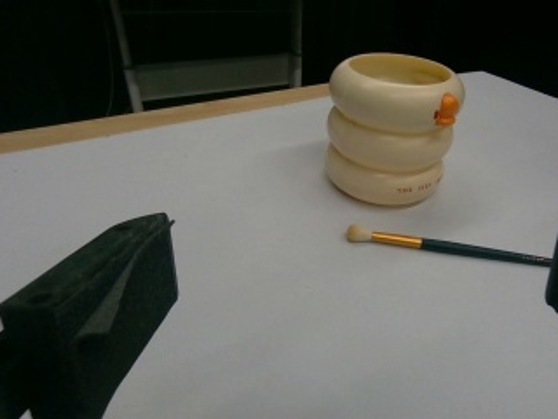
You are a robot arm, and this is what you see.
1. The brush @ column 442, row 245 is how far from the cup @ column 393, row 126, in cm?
9.1 cm.
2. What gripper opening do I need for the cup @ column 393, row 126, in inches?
3.7 in.
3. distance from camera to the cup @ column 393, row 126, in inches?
10.4 in.
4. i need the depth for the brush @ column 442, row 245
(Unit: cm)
27.1 cm.
